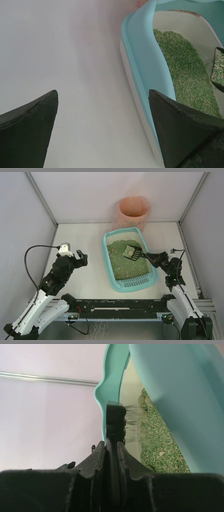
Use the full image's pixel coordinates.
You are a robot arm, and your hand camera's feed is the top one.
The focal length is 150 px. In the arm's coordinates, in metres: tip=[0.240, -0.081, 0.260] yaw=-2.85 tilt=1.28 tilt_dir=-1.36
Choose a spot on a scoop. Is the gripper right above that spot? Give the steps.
Scoop: at (220, 68)
Going straight down, the gripper lands at: (79, 120)
Error right in the image ≈ 0.279 m
Error up in the image ≈ 0.095 m
Image right, in the arm's axes = (cos(yaw), sin(yaw)) = (cos(-2.85), sin(-2.85)) = (-0.958, -0.287)
Image up, in the arm's axes = (-sin(yaw), cos(yaw)) = (0.287, -0.958)
Move = error right * image right + error up * image up = 0.279 * (-0.958, -0.287) + 0.095 * (0.287, -0.958) = (-0.240, -0.171) m
Goal = tip + move = (0.240, -0.081) + (-0.240, -0.171) = (0.000, -0.252) m
Distance to move = sqrt((-0.240)^2 + (-0.171)^2) = 0.295 m
Lined up (within 0.02 m)? 0.295 >= 0.02, so no
